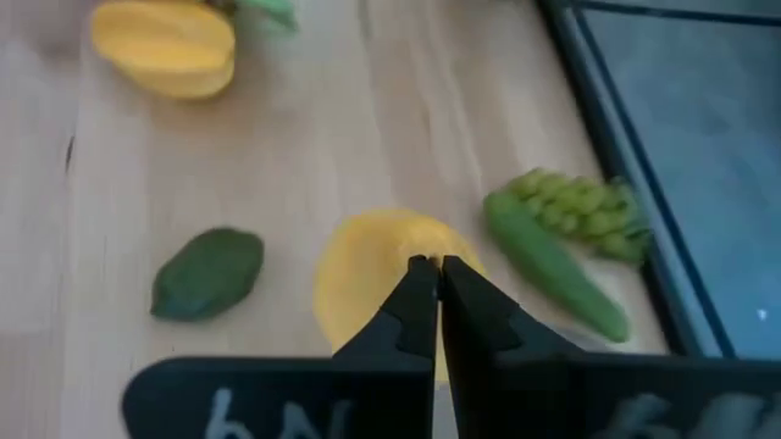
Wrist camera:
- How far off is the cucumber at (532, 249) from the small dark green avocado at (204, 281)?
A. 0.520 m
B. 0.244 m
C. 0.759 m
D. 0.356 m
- B. 0.244 m
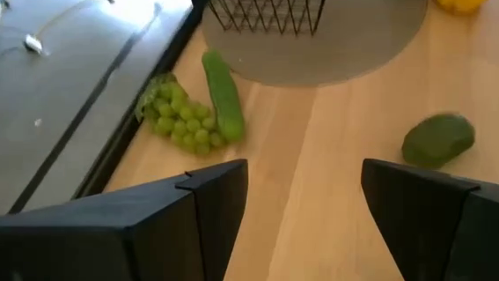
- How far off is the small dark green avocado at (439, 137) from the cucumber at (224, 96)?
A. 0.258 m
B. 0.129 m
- A. 0.258 m
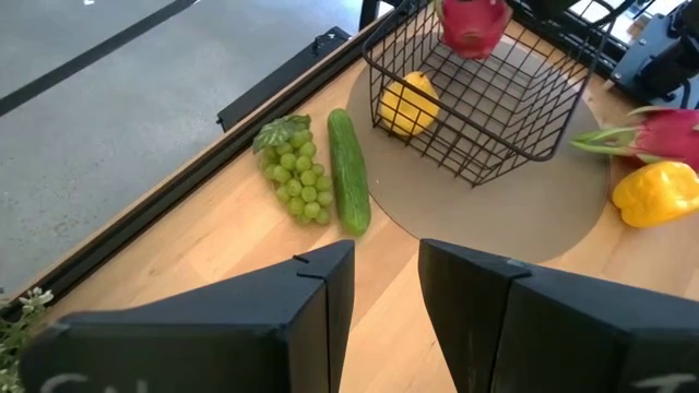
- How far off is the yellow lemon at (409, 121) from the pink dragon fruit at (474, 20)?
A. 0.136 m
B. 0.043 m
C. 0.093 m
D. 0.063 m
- A. 0.136 m
